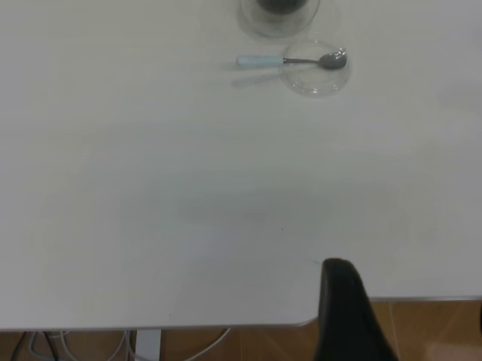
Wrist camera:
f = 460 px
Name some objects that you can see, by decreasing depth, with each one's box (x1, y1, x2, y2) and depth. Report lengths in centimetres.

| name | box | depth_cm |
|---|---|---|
| clear glass bowl | [241, 0, 320, 38] | 58.6 |
| spoon with blue handle | [236, 48, 347, 70] | 58.0 |
| clear glass bowl | [279, 33, 349, 97] | 57.0 |

